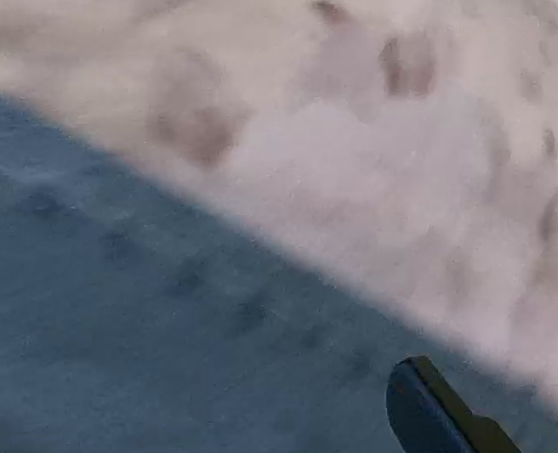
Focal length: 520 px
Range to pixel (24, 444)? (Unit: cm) The depth is 13 centimeters.
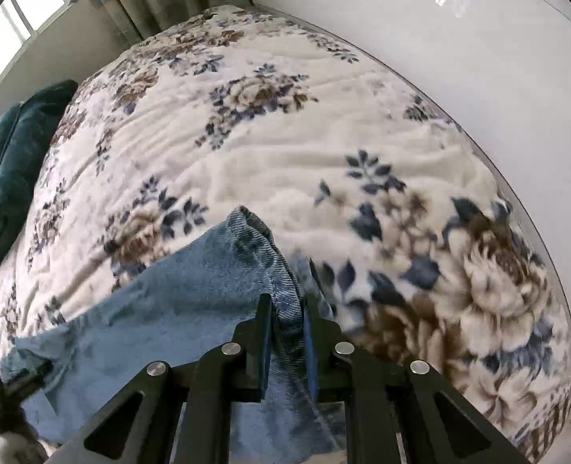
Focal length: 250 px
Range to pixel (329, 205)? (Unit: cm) The depth is 33 centimeters.
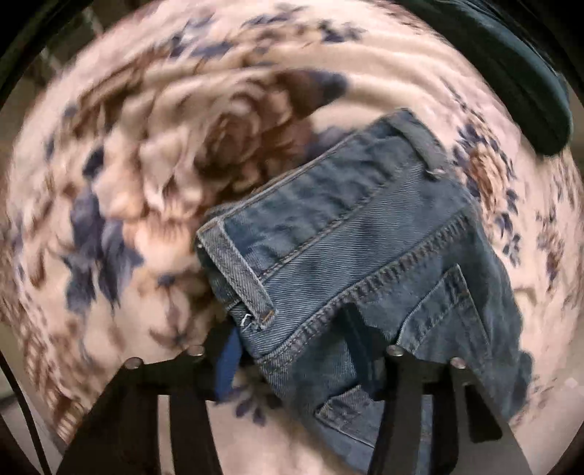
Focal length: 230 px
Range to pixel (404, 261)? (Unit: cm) The depth is 12 centimeters.
